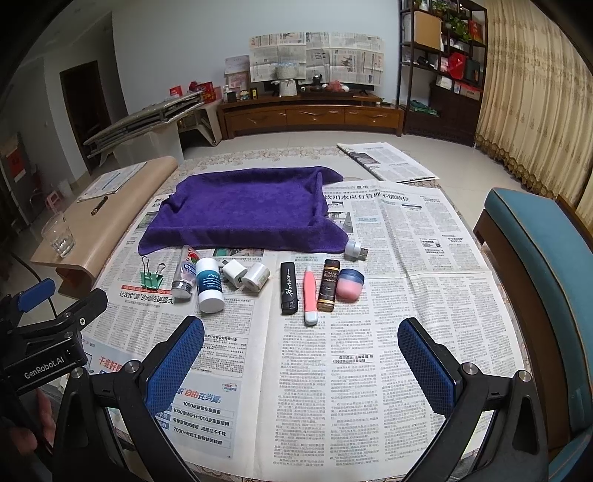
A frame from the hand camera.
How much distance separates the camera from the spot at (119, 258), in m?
0.374 m.
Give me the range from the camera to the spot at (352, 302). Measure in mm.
294 mm.
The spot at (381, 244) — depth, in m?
0.365 m.
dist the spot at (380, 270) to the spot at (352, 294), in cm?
7.2 cm.
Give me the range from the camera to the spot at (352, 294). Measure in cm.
28.8 cm.
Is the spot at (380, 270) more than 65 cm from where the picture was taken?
No.
